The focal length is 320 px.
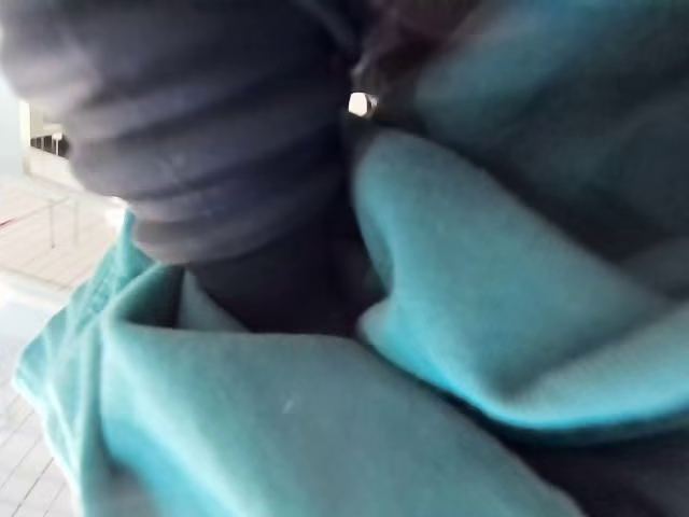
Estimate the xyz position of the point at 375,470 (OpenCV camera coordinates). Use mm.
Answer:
(5, 23, 38)

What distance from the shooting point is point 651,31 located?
0.147 feet

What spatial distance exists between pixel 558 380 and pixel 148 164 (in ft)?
0.210

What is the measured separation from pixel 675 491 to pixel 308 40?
89mm

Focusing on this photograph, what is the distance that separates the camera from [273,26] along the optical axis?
4.7 centimetres

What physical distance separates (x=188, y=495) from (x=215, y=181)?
0.060 metres

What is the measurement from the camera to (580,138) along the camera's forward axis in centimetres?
5.1

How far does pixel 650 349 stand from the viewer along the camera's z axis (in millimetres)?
33

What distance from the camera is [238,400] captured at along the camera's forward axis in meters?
0.043

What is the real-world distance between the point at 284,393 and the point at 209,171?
0.118ft

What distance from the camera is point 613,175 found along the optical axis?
0.162 ft

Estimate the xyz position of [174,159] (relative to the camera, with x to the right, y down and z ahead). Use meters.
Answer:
(-0.025, -0.018, 0.051)

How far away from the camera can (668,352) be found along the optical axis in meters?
0.031

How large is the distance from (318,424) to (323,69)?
0.176 feet

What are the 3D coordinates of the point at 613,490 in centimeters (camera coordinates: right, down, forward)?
(3.3, 2.6, 3.8)

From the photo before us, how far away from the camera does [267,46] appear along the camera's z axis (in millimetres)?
47

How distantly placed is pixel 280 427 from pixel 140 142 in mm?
47

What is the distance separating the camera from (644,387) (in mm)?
32
